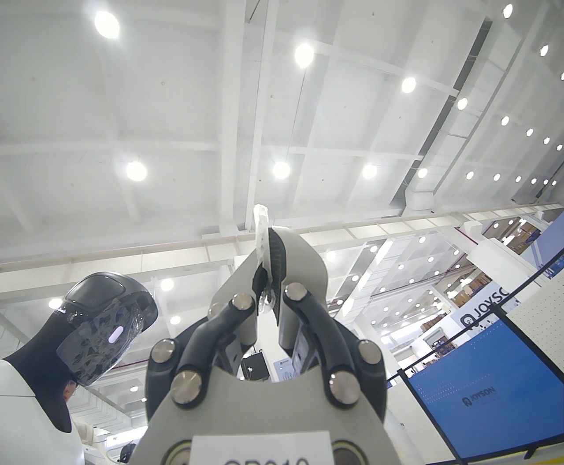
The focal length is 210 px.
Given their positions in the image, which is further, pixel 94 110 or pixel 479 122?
pixel 479 122

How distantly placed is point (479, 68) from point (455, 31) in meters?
1.081

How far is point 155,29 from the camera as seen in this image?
286.0cm

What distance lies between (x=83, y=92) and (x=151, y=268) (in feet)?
10.035

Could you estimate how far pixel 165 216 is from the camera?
4519mm

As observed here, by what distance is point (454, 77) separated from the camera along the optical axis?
4.253m

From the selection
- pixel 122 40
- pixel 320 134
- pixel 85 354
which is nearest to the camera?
pixel 85 354

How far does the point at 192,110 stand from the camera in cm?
362.3

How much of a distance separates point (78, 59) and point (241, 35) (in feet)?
8.097

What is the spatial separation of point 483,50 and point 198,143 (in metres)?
6.515

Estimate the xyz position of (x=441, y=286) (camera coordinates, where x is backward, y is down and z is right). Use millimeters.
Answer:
(-8040, 1999, 6565)

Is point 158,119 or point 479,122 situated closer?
point 158,119

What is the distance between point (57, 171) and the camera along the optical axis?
3.515m

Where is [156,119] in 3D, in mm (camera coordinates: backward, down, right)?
(-3566, -1995, -2043)

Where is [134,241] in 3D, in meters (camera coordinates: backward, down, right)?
(-4.258, 0.148, -2.832)

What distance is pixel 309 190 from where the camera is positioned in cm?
516.4

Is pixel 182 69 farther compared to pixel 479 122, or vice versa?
pixel 479 122

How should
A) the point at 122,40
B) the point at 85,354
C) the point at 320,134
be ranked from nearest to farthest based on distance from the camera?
1. the point at 85,354
2. the point at 122,40
3. the point at 320,134

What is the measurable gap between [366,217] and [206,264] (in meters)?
4.464

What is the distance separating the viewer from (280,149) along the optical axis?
4.390 metres

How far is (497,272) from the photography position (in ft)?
15.354

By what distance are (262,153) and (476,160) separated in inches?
247.62

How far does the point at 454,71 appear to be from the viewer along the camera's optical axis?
4184 mm
